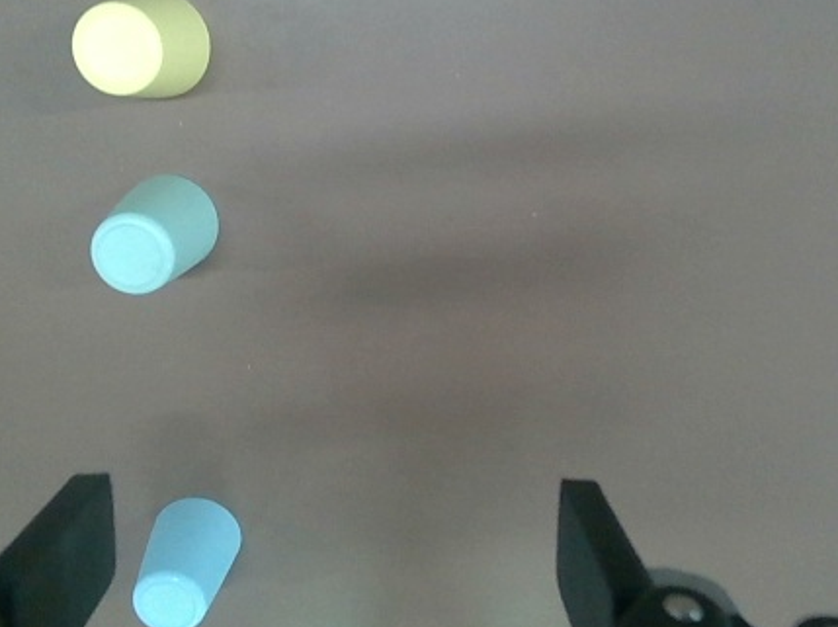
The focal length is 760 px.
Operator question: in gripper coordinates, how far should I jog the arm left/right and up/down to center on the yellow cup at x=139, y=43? left 0.142 m, then up 0.133 m
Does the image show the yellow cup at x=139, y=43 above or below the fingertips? above
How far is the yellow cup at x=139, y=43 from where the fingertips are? 0.372 m
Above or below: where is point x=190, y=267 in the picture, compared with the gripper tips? above
